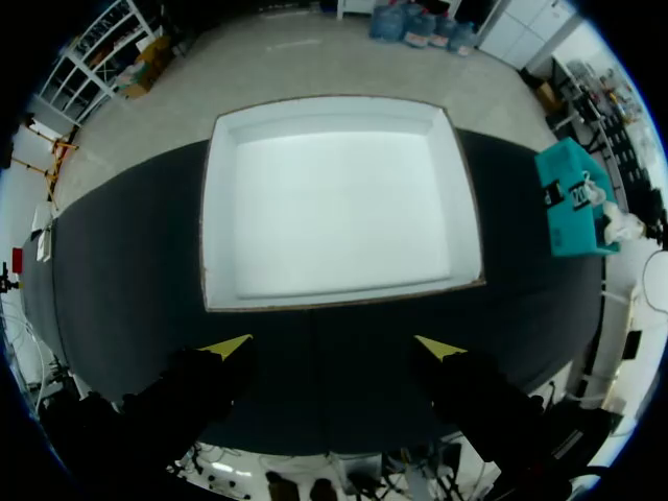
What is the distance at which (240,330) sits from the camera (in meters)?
0.34

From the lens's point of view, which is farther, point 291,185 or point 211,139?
point 291,185

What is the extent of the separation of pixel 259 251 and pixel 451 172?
342mm

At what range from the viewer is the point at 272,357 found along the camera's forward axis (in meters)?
0.34

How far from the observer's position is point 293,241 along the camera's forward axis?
350 millimetres

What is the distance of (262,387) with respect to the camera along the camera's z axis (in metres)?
0.33

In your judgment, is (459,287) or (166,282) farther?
(166,282)

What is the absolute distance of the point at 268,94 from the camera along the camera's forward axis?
35.1 cm

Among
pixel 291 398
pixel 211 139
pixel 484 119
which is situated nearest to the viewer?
pixel 211 139

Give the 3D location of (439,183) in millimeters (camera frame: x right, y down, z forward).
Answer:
(191, -133, 355)

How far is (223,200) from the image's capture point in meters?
0.31

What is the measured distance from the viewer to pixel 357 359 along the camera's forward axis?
0.34 meters

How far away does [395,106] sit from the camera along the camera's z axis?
289 mm

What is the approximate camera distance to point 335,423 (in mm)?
334

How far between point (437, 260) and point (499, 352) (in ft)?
0.89

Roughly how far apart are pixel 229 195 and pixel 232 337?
0.24 meters

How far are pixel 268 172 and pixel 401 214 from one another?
241 mm

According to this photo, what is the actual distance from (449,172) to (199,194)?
44.9cm

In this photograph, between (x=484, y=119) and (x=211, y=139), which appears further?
(x=484, y=119)

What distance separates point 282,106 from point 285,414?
1.744 ft

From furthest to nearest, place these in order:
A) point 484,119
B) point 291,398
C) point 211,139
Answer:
point 484,119
point 291,398
point 211,139

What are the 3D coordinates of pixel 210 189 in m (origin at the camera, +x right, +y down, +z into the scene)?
(-0.172, -0.092, 0.261)

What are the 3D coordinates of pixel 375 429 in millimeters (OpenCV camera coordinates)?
(80, 346, 335)
